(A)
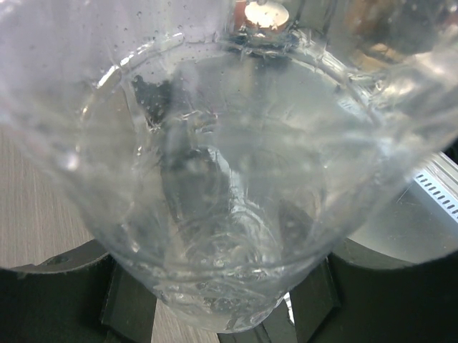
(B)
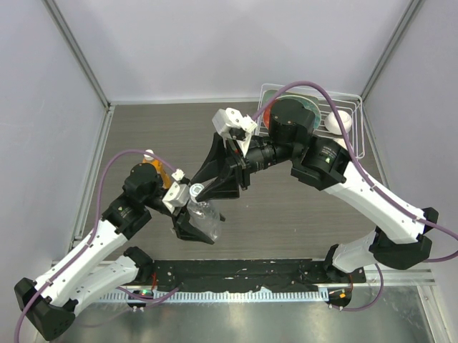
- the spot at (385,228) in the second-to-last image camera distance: 486 mm
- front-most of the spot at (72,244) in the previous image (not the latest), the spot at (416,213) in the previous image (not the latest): the spot at (72,244) in the previous image (not the latest)
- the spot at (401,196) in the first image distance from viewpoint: 526 mm
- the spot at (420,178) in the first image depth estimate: 558 mm
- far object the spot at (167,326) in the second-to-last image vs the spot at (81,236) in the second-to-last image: the spot at (81,236) in the second-to-last image
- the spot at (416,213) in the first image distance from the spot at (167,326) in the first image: 467 mm
